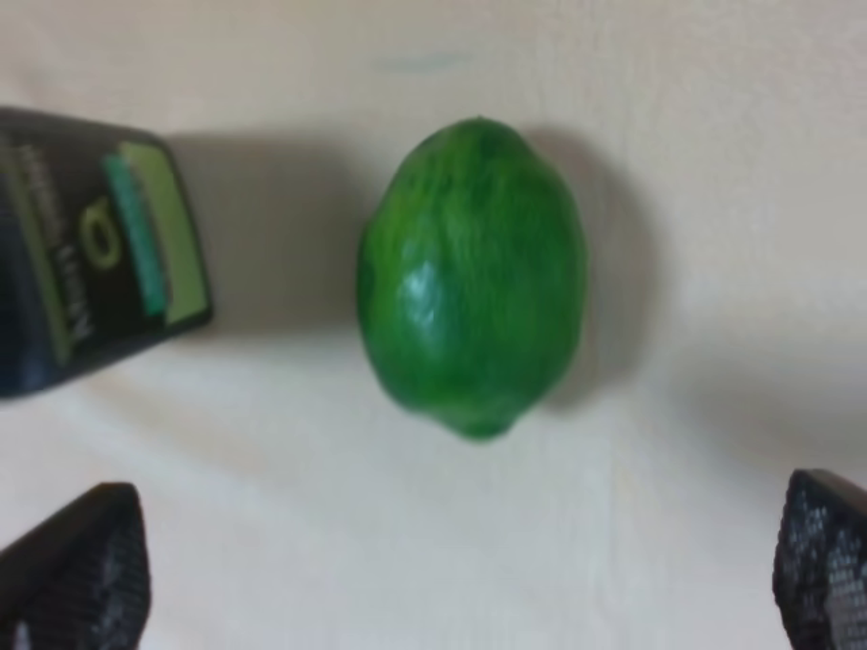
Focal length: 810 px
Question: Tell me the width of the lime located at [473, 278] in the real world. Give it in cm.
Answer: 6

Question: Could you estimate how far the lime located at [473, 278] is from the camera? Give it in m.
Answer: 0.20

